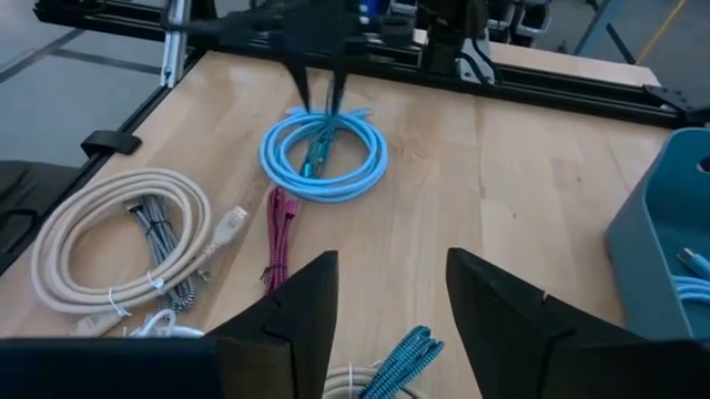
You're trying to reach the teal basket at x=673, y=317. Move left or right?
right
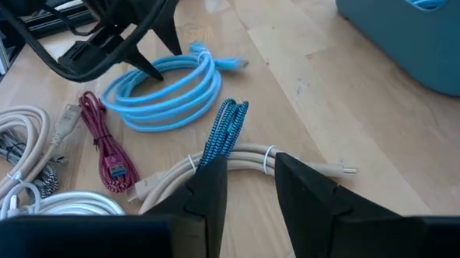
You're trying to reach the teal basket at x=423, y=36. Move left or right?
right
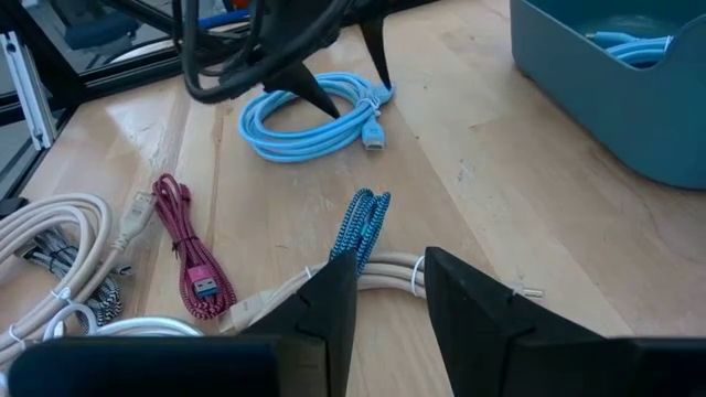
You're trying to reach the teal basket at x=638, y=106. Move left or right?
right
